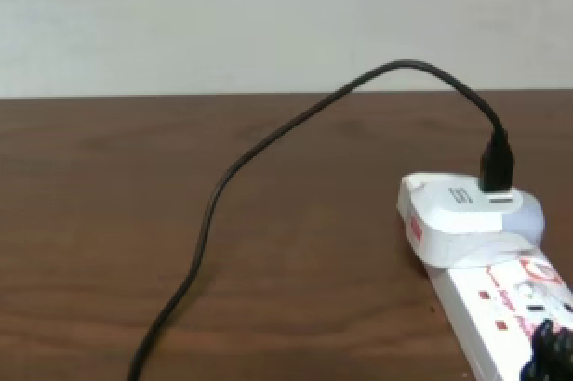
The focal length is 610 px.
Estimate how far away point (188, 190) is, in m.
0.46
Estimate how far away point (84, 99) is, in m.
0.62
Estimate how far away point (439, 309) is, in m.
0.34
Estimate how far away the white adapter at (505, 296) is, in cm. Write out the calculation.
Actual span ≈ 6.5 cm
Edge pixels: (450, 323), (554, 273)
Span in the image = √((554 - 450)² + (323 - 273)²) = 115 px
Depth = focal length × actual span / span in the image = 610 × 6.5 / 115 = 34.5 cm
